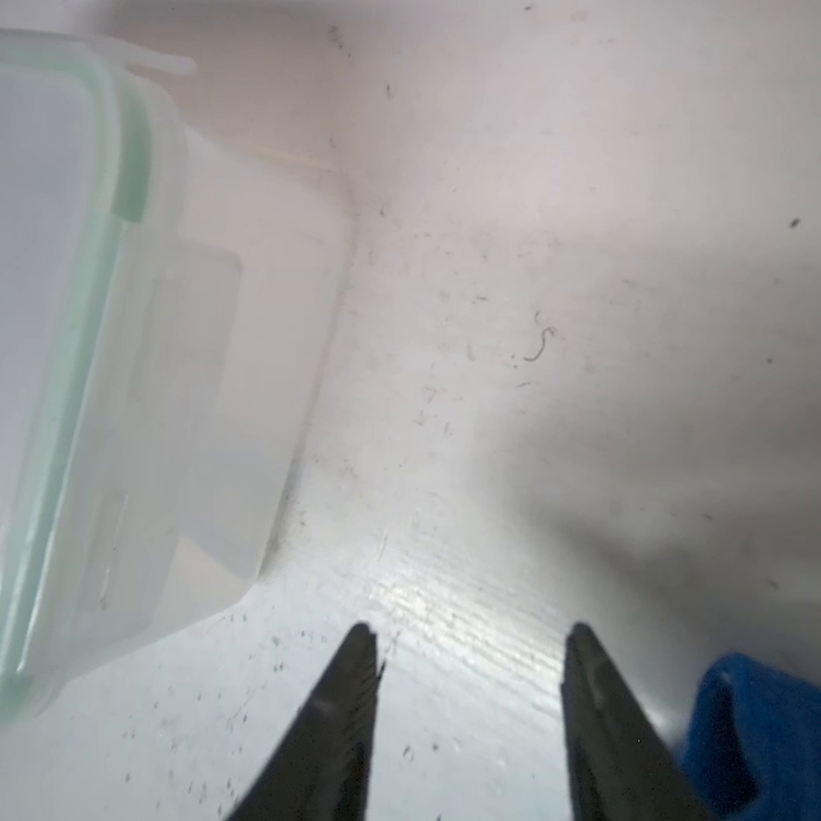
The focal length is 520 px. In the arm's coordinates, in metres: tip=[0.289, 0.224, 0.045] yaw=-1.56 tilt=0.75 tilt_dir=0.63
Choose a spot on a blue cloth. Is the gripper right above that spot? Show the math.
Blue cloth: pixel (786, 755)
Spot straight below the gripper: (538, 590)
Gap right in the picture ≈ 0.051 m
Gap up in the picture ≈ -0.016 m
Picture right, in the arm's axes = (cos(yaw), sin(yaw)) = (cos(-1.56), sin(-1.56)) = (0.011, -1.000)
Picture up, in the arm's axes = (-sin(yaw), cos(yaw)) = (1.000, 0.011)
Move = gap right × picture right + gap up × picture up = 0.051 × (0.011, -1.000) + (-0.016) × (1.000, 0.011) = (-0.015, -0.051) m
Goal = tip + move = (0.289, 0.224) + (-0.015, -0.051) = (0.274, 0.173) m
Distance to move = √((-0.015)² + (-0.051)²) = 0.053 m
Lined up (within 0.02 m)? 0.053 ≥ 0.02, so no
